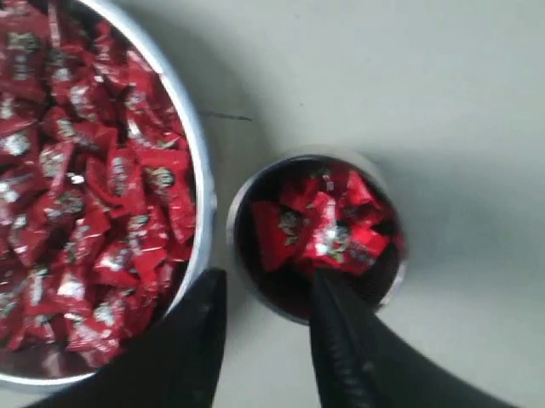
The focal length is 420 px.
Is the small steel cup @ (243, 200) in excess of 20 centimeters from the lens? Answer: no
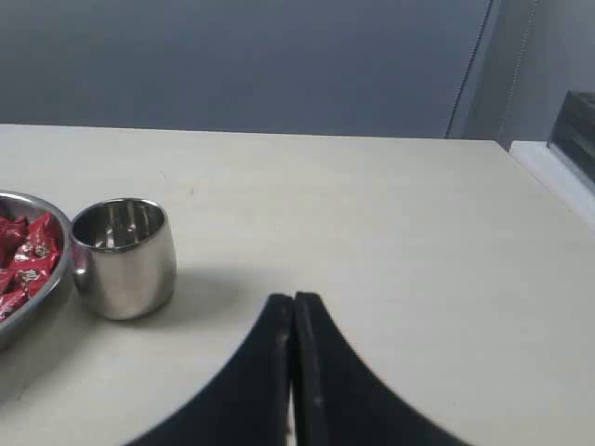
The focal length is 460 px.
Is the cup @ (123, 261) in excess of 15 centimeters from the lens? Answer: yes
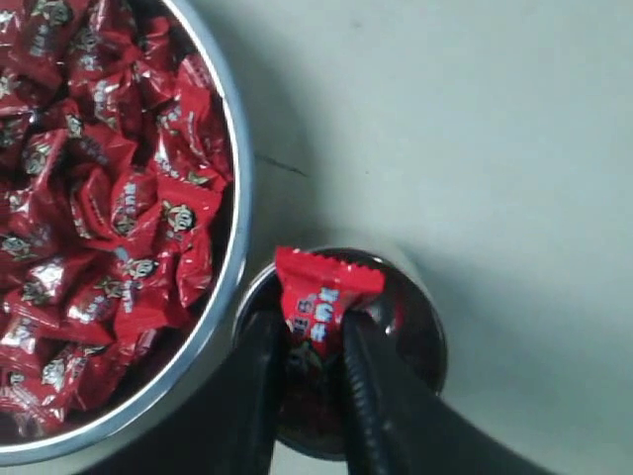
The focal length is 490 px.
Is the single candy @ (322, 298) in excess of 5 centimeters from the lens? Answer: yes
